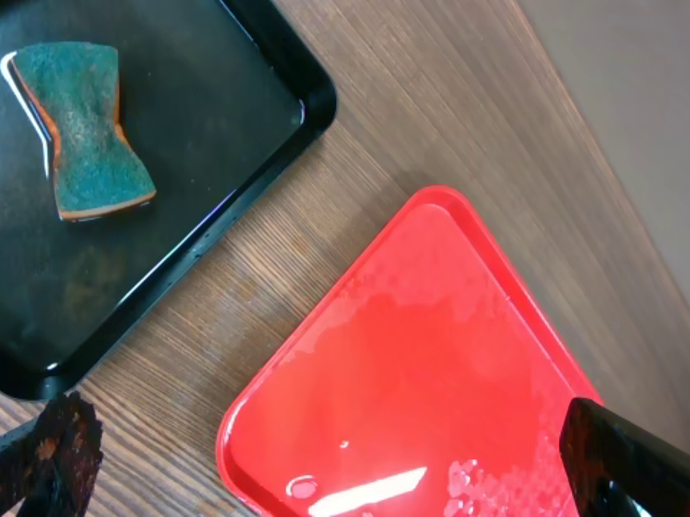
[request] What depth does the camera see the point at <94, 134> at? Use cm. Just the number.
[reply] 25.2
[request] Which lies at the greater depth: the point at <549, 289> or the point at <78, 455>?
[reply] point at <549, 289>
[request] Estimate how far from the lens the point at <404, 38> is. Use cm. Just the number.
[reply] 40.0
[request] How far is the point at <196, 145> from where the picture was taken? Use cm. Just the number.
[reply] 31.1
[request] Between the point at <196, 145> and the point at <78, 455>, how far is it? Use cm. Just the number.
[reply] 25.6
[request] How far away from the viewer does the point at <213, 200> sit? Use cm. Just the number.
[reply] 31.7
